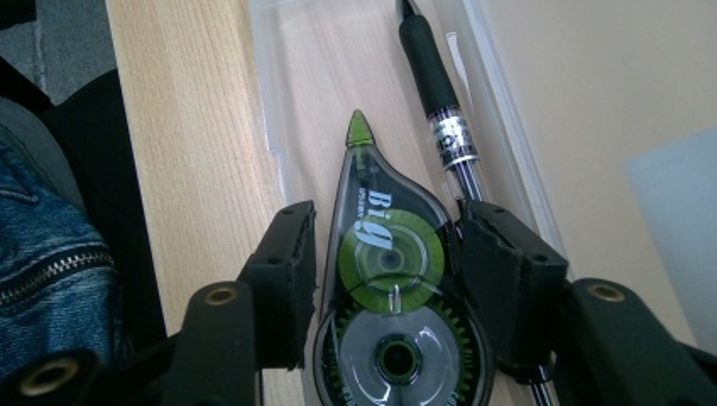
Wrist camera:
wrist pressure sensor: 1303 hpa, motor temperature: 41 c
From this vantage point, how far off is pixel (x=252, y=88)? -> 14.4 centimeters
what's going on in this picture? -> a black gripper is reaching around a green and smoky-clear correction tape that sits next to a pen in a clear plastic tray on a wooden surface.
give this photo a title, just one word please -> stationery
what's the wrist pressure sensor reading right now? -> the wrist pressure sensor reads 1303 hpa.
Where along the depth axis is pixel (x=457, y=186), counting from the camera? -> 10.9 centimeters
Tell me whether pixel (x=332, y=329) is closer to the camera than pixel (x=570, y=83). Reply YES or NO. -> YES
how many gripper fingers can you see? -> there are two gripper fingers in view.
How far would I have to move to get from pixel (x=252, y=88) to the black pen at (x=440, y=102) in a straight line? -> 7.3 centimeters
